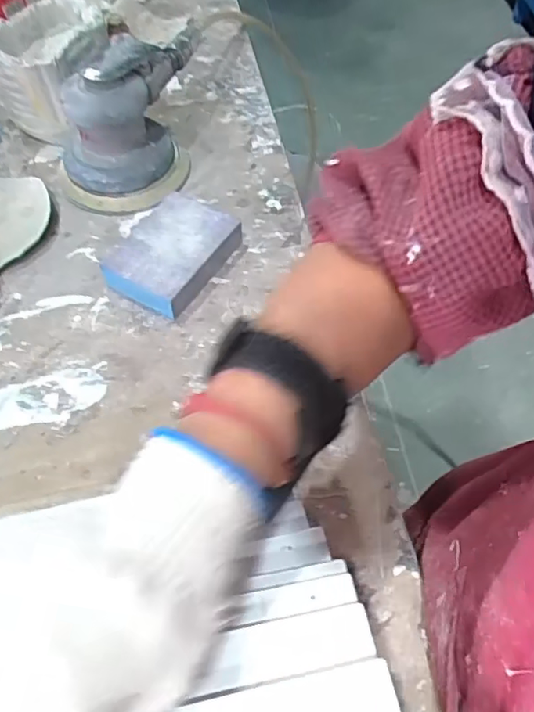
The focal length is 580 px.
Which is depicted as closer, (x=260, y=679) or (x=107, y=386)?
(x=260, y=679)

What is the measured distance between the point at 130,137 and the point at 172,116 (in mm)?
99

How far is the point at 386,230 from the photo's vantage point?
0.774 ft

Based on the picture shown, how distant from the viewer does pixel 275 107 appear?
1.98 metres

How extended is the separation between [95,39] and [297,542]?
1.597 feet

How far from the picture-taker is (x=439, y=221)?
21.8 cm

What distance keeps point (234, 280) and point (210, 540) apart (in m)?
0.30

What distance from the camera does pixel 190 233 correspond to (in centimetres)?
47.6

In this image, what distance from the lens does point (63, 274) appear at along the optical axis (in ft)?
1.59

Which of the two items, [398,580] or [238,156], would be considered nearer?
[398,580]

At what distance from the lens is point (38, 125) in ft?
1.83

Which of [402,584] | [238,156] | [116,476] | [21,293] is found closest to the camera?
[402,584]

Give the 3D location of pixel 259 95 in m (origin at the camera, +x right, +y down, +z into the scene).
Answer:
(-0.008, -0.268, 0.615)

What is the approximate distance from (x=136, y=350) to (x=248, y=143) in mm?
255

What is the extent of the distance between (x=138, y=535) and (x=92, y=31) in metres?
0.50

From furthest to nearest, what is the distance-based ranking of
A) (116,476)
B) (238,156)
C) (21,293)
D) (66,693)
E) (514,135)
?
(238,156)
(21,293)
(116,476)
(514,135)
(66,693)

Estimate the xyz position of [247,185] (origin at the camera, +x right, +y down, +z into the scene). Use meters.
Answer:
(-0.018, -0.155, 0.539)

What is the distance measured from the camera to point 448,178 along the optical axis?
0.22 meters

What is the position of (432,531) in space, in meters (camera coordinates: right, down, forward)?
(0.098, 0.104, 0.343)

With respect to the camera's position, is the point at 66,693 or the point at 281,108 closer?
the point at 66,693

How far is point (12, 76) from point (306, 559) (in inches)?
19.01

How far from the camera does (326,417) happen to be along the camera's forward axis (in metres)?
0.25

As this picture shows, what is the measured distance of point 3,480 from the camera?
0.39 meters
